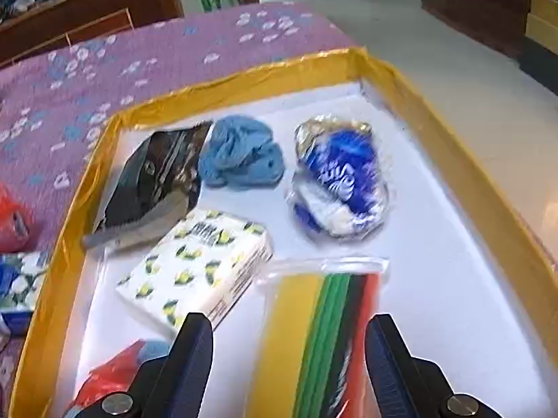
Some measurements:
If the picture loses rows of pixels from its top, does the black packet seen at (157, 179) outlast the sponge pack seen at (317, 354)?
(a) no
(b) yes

(a) no

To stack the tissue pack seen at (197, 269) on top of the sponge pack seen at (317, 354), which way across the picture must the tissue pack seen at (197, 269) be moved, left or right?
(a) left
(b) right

(b) right

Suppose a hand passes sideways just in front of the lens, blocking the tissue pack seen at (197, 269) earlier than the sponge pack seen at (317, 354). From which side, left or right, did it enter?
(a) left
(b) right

(a) left

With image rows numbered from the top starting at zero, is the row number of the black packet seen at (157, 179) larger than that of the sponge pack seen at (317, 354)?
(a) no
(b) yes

(a) no

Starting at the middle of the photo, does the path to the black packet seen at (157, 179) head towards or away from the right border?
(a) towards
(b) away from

(b) away from

